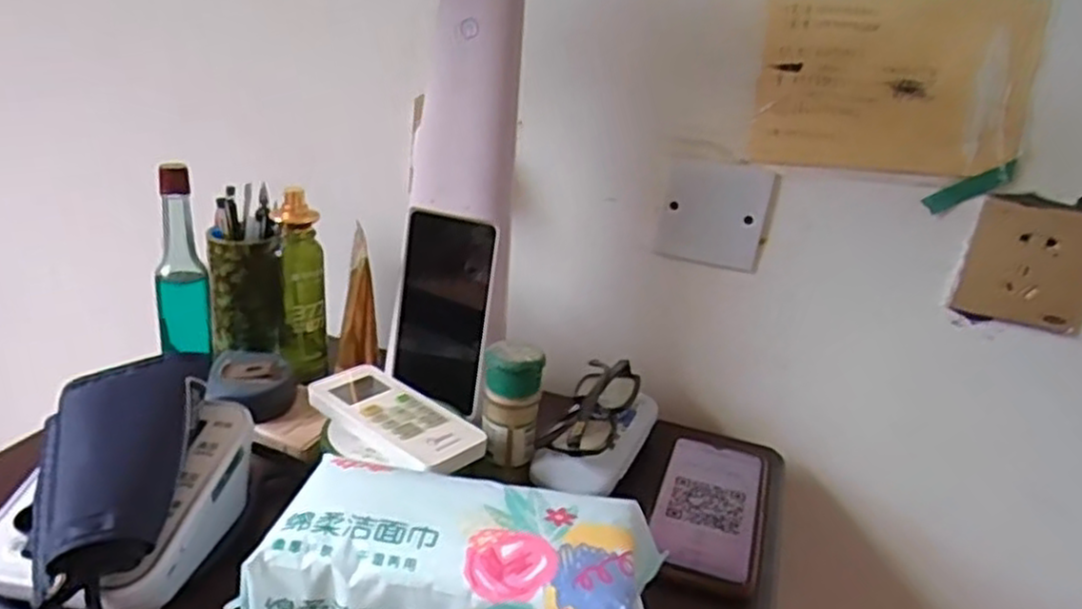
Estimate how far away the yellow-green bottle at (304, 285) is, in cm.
62.2
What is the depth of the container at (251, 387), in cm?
57.1
